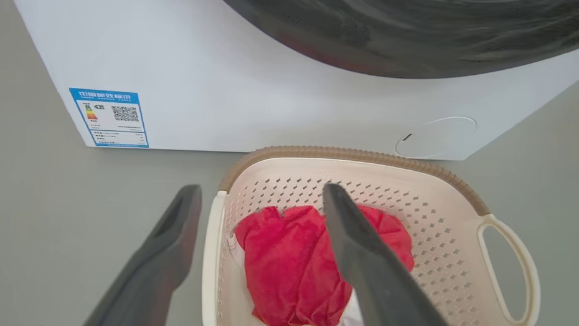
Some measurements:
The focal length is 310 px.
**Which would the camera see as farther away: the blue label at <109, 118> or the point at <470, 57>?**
The blue label at <109, 118>.

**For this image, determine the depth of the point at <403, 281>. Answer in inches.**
Around 3 in.

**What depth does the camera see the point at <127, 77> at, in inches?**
Around 11 in.

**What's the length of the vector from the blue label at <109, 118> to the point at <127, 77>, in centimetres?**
Around 8 cm.

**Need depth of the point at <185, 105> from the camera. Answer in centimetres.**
Around 34 cm.

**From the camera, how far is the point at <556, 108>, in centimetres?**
Around 72 cm.

